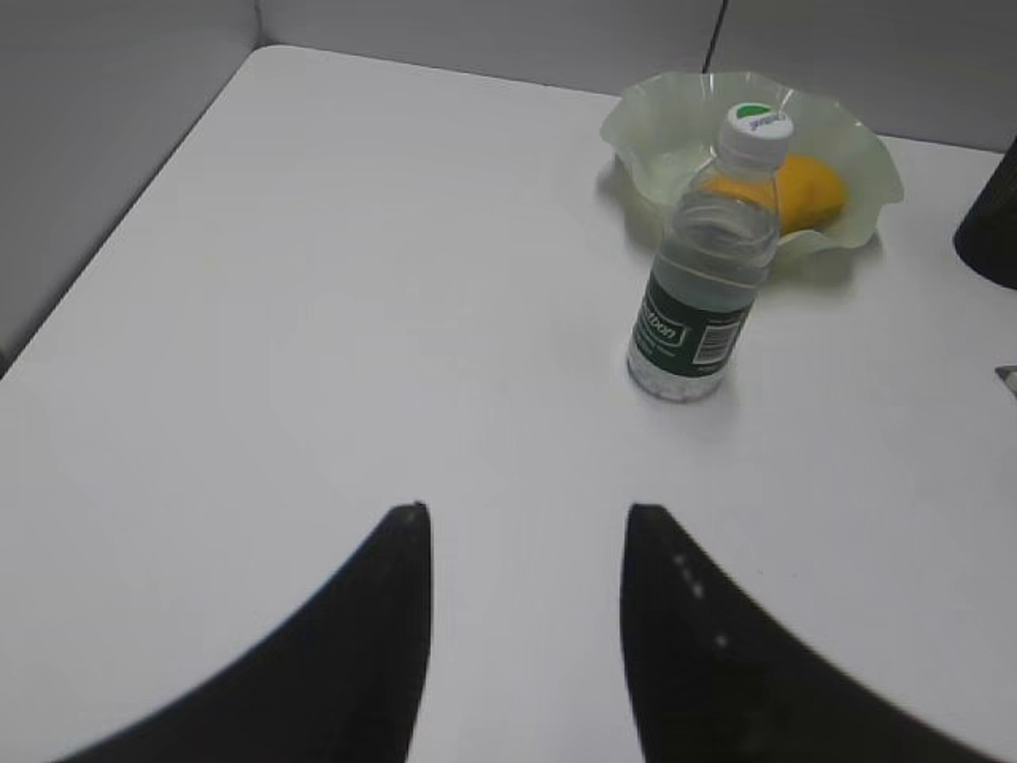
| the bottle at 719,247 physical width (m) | 0.053 |
